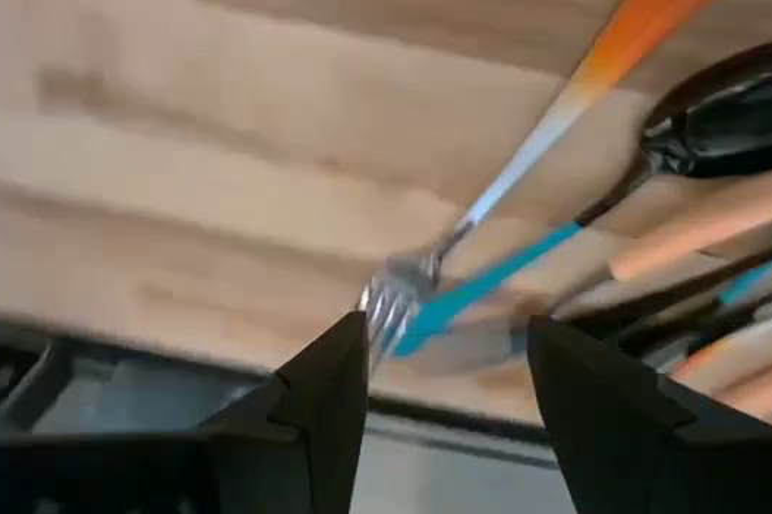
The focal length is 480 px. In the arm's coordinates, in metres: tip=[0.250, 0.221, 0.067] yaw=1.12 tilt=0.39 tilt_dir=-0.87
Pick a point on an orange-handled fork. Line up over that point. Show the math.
Orange-handled fork: at (525, 150)
Going straight down, the gripper lands at: (483, 168)
Error right in the picture ≈ 0.014 m
Error up in the picture ≈ 0.009 m
Picture right, in the arm's axes = (cos(yaw), sin(yaw)) = (cos(1.12), sin(1.12)) = (0.436, 0.900)
Picture up, in the arm's axes = (-sin(yaw), cos(yaw)) = (-0.900, 0.436)
Move = error right · picture right + error up · picture up = 0.014 · (0.436, 0.900) + 0.009 · (-0.900, 0.436) = (-0.002, 0.017) m
Goal = tip + move = (0.250, 0.221) + (-0.002, 0.017) = (0.248, 0.238) m
Distance to move = √((-0.002)² + 0.017²) = 0.017 m
Lined up to begin with (within 0.02 m)? 0.017 < 0.02, so yes
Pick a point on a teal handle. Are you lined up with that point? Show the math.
Teal handle: at (490, 278)
Going straight down, the gripper lands at: (483, 168)
Error right in the picture ≈ 0.008 m
Error up in the picture ≈ -0.051 m
Picture right, in the arm's axes = (cos(yaw), sin(yaw)) = (cos(1.12), sin(1.12)) = (0.436, 0.900)
Picture up, in the arm's axes = (-sin(yaw), cos(yaw)) = (-0.900, 0.436)
Move = error right · picture right + error up · picture up = 0.008 · (0.436, 0.900) + (-0.051) · (-0.900, 0.436) = (0.049, -0.015) m
Goal = tip + move = (0.250, 0.221) + (0.049, -0.015) = (0.299, 0.206) m
Distance to move = √(0.049² + (-0.015)²) = 0.051 m
Lined up (within 0.02 m)? 0.051 ≥ 0.02, so no
